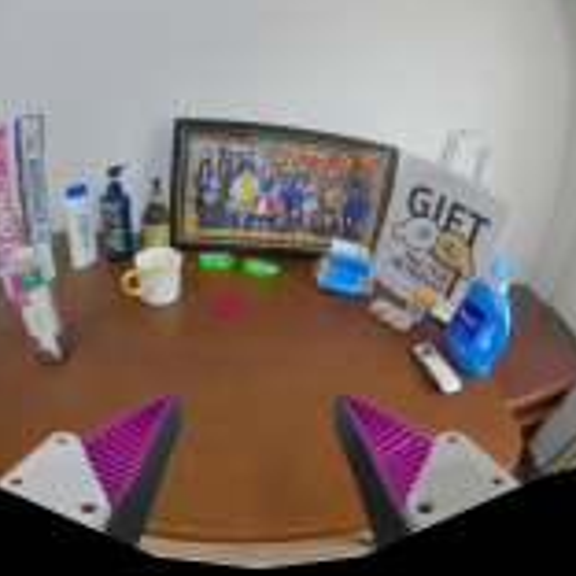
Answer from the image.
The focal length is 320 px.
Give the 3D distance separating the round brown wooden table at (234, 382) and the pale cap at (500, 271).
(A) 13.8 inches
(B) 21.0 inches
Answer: (B) 21.0 inches
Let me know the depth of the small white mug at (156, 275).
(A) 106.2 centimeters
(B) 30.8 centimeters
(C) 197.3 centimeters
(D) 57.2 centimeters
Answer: (D) 57.2 centimeters
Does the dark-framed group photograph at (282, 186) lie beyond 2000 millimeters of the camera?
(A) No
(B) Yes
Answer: (A) No
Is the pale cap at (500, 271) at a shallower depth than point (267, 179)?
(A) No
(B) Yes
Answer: (B) Yes
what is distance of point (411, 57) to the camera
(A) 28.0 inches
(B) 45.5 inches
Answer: (A) 28.0 inches
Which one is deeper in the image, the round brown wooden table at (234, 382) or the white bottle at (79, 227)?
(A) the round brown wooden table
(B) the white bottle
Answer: (B) the white bottle
